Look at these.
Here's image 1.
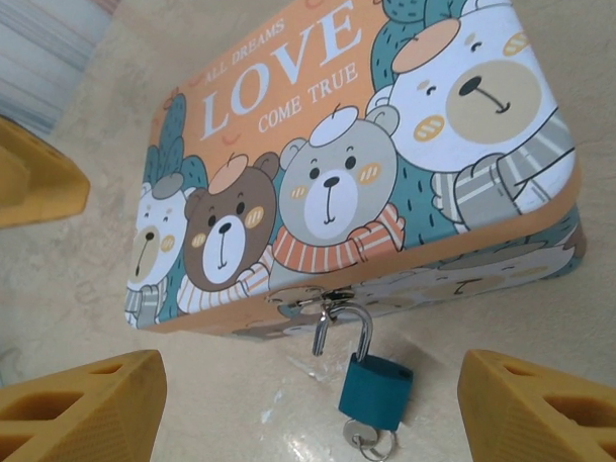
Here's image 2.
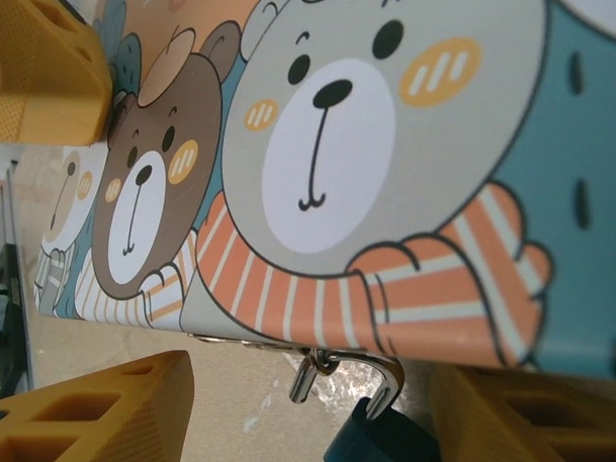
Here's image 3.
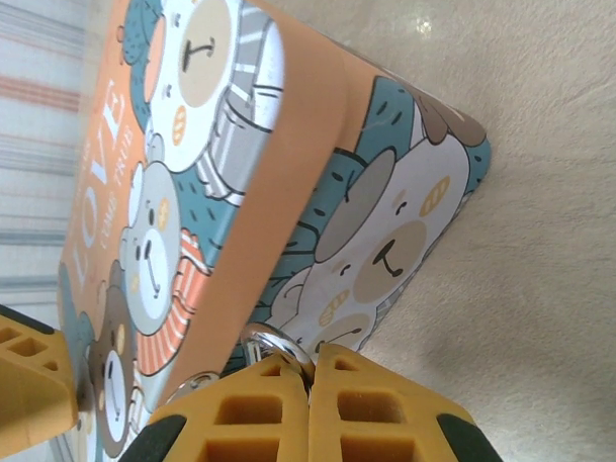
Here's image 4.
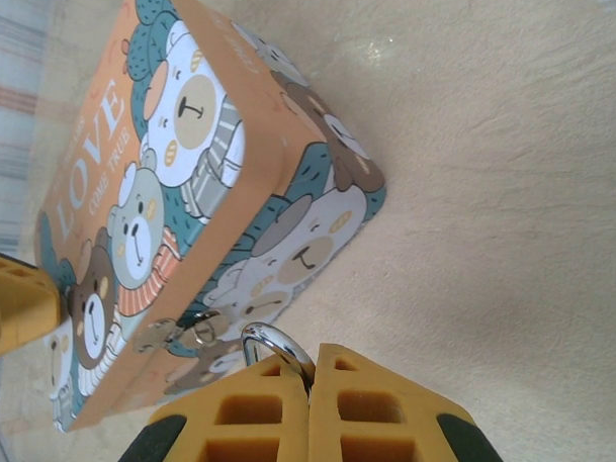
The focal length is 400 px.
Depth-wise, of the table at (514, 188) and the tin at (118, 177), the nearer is the table.
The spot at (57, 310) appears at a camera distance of 17.7 cm.
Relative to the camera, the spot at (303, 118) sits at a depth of 12.8 cm.
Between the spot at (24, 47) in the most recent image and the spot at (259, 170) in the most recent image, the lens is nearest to the spot at (259, 170) in the most recent image.
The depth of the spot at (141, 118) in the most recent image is 14.4 cm.
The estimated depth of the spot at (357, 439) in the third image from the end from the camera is 8.8 cm.
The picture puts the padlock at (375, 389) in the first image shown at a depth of 14.9 cm.
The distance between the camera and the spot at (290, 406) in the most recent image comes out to 6.8 cm.
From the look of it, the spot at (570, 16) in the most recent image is 11.6 cm from the camera.
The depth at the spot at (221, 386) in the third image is 7.4 cm.
